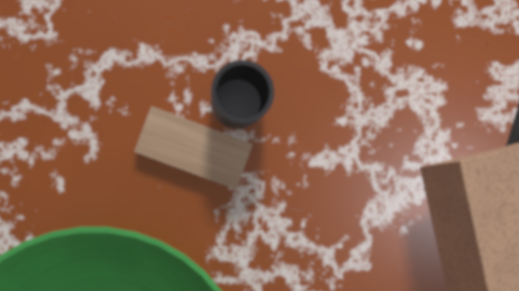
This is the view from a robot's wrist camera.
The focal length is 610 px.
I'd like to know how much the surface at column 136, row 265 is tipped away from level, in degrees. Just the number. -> 43
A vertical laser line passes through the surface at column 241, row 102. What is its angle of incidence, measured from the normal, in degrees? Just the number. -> 0
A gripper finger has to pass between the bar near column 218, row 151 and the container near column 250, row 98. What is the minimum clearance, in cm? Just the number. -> 0.5
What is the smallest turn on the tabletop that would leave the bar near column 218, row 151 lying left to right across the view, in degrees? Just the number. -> 20
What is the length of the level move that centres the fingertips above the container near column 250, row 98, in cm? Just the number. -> 8.8
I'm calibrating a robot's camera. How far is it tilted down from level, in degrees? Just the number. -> 83
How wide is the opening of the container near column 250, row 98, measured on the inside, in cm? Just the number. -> 2.9
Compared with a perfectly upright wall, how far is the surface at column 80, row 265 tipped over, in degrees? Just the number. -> 50
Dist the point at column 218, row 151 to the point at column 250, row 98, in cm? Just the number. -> 3.9
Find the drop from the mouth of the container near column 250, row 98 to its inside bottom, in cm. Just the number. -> 4.1
